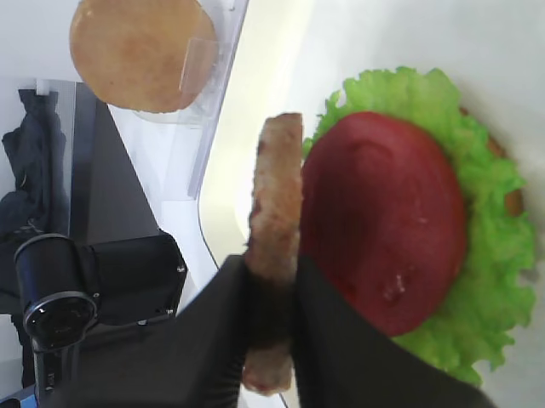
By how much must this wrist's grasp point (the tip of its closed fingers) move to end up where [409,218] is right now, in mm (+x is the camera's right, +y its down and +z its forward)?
(44, -16, 12)

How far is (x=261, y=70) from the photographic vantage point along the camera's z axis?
244mm

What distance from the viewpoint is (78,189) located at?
868 millimetres

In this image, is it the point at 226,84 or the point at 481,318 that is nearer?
the point at 481,318

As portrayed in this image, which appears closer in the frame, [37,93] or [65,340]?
[65,340]

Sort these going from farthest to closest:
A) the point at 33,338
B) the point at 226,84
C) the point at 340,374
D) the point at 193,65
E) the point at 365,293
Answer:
the point at 33,338, the point at 193,65, the point at 226,84, the point at 365,293, the point at 340,374

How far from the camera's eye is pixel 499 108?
13.8 cm

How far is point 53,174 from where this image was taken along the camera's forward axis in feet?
3.82

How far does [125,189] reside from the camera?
604 mm

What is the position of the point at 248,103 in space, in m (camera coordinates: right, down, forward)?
(-0.016, -0.054, 0.256)

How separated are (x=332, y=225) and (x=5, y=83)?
1391mm

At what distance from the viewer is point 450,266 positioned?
0.13m

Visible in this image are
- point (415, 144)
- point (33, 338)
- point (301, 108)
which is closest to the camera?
point (415, 144)

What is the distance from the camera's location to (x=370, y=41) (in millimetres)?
183

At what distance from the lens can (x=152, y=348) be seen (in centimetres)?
7.0

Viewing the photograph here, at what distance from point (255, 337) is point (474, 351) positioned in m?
0.07

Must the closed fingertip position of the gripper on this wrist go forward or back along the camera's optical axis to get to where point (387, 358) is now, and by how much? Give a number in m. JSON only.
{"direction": "back", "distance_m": 0.055}

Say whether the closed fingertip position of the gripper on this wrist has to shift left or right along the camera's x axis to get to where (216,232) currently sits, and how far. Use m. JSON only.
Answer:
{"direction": "left", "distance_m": 0.040}

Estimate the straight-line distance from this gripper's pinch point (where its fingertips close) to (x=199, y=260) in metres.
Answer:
0.26

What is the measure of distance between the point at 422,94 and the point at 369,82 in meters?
0.03

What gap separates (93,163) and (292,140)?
2.603 ft

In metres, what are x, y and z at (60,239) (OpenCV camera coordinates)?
(-0.225, 0.051, 0.442)

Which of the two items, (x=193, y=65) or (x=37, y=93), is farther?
(x=37, y=93)

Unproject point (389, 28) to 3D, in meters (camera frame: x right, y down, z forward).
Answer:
(0.048, -0.068, 0.174)

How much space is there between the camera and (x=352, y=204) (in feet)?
0.51

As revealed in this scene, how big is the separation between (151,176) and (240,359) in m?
0.41

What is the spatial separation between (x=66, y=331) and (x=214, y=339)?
39.7cm
